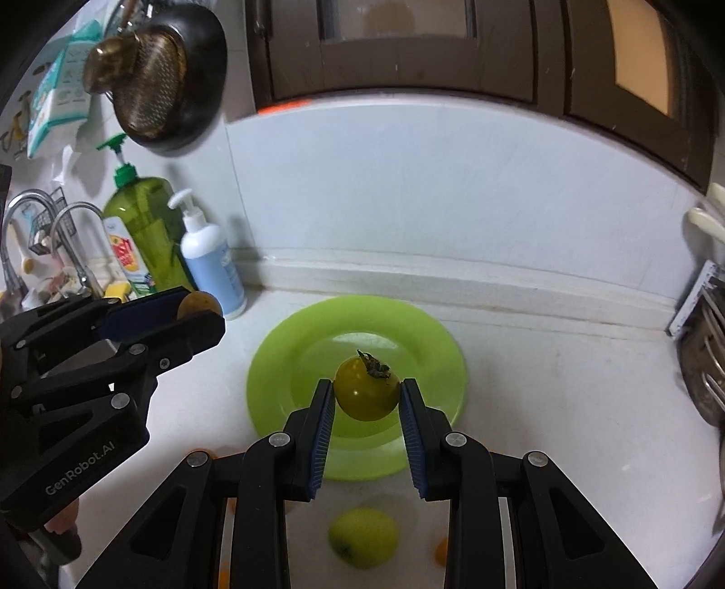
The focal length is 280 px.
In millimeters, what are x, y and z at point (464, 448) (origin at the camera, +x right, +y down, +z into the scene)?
(29, 40, 72)

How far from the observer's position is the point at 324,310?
1.108 ft

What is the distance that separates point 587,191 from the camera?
222mm

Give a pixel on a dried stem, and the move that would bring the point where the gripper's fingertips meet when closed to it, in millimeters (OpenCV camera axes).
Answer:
[375, 368], offset (3, -13, -16)

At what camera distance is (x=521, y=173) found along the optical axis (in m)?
0.24

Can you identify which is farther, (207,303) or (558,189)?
(558,189)

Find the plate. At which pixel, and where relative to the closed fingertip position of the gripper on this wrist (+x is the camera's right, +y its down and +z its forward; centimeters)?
(295, 358), offset (-7.9, 1.5, 17.0)

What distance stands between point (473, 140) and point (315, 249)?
0.786 feet

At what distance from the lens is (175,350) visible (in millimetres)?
94

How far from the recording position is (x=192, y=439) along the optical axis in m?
0.23

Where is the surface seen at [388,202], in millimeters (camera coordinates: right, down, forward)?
(25, -124, 298)

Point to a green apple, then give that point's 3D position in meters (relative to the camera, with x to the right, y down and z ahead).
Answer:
(363,537), at (-0.002, 0.146, 0.138)

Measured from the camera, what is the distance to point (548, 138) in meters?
0.20

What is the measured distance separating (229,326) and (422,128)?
13.44 inches

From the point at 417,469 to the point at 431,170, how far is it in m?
0.28

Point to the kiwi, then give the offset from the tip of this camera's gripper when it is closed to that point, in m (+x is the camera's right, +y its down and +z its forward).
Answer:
(200, 306), offset (-0.085, -0.039, -0.006)

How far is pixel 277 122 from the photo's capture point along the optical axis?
24.8cm

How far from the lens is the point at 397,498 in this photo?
194 millimetres

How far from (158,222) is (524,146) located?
0.42 metres

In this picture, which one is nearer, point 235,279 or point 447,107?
point 447,107

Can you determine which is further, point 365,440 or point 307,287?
point 307,287
